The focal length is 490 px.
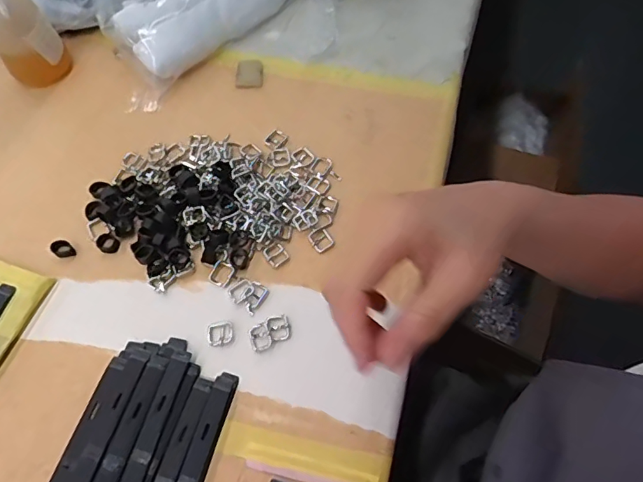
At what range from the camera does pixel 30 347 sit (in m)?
0.412

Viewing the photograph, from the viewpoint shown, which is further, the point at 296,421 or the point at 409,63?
the point at 409,63

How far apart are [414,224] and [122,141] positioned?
38.7 cm

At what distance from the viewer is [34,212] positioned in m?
0.483

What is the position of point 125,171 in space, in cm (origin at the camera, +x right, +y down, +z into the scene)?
(-19.9, -7.1, 49.4)

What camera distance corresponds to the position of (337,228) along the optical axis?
461 mm

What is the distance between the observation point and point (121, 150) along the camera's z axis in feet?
1.697

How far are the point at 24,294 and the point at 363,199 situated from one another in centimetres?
31.9

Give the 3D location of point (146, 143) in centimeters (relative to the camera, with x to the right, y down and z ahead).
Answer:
(-18.5, -10.3, 51.5)

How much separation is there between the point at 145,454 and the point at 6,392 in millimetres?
134

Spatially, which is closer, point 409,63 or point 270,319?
point 270,319

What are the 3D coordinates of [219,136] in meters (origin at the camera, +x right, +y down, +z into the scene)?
(-0.108, -0.112, 0.520)

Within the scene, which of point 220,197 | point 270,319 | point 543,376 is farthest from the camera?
point 220,197

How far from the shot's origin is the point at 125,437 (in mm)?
367

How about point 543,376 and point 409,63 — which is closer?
point 543,376

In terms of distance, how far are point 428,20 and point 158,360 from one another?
504 millimetres

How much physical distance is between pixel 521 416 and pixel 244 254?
261 millimetres

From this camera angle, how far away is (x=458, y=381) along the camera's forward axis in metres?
0.547

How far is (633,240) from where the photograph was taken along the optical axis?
0.364 meters

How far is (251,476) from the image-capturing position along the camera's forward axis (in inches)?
14.43

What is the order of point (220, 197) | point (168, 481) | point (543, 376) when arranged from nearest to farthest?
1. point (543, 376)
2. point (168, 481)
3. point (220, 197)

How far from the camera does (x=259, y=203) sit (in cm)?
46.8

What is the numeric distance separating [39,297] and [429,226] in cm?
35.7
